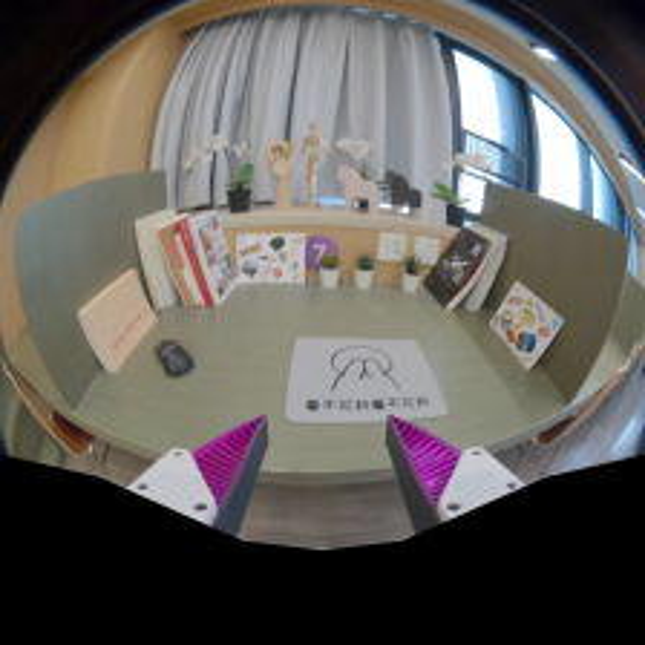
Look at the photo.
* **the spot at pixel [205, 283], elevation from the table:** 66 mm.
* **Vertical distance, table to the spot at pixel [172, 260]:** 135 mm.
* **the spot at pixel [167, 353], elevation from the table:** 36 mm.
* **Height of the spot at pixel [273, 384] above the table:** 0 mm.
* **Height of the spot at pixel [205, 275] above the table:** 87 mm.
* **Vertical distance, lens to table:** 307 mm.
